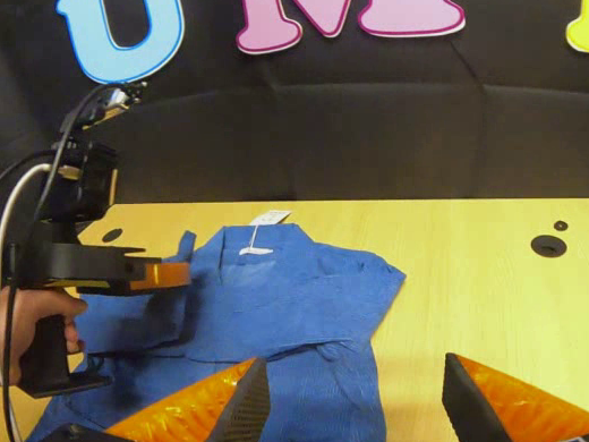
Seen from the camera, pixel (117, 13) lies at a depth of 0.547 m.
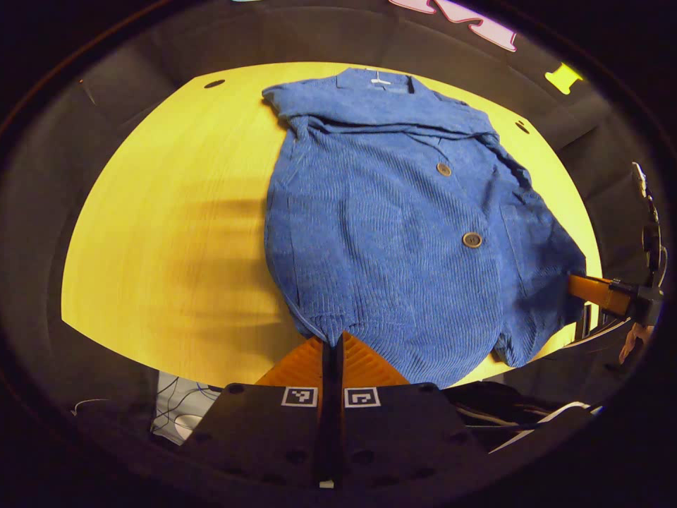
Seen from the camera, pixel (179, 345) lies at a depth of 0.175 m.
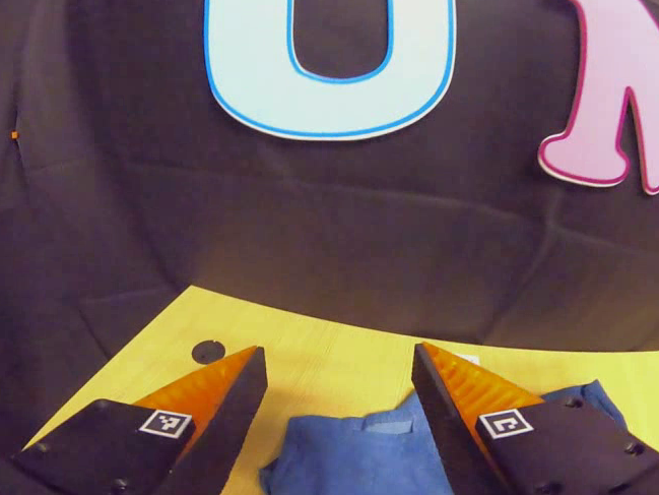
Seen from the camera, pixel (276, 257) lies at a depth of 0.490 m.
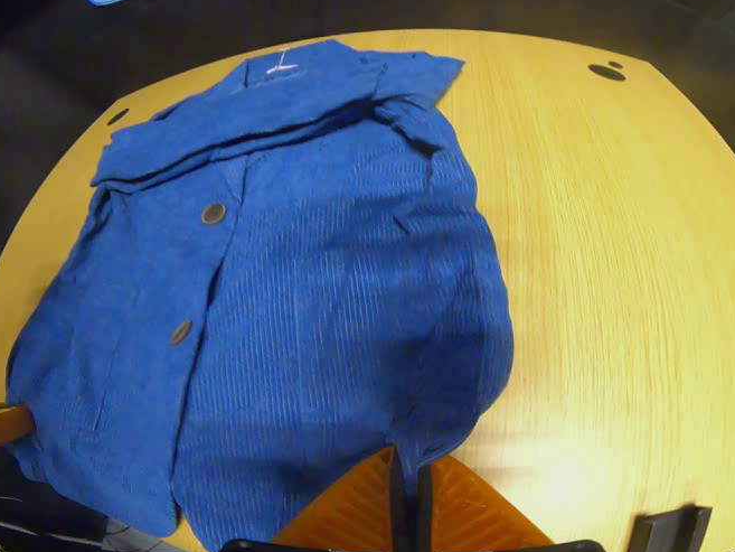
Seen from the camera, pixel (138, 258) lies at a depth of 0.260 m.
